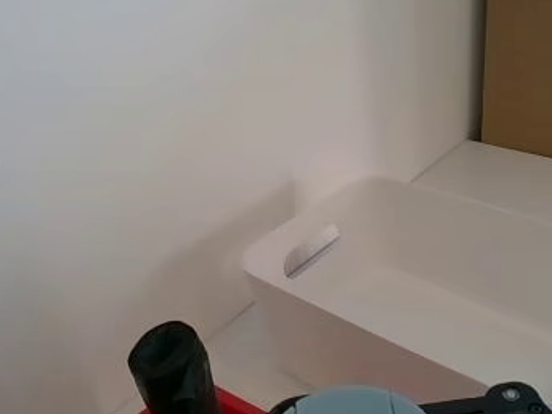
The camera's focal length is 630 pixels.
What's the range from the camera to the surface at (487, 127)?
35.9 inches

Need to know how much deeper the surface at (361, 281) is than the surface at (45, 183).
7.5 inches

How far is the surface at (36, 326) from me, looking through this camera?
19.6 inches

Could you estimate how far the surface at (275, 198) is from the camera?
26.1 inches

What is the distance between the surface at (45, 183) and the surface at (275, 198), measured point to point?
9.8 inches

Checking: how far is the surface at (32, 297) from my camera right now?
19.3 inches

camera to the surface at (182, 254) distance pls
23.2 inches

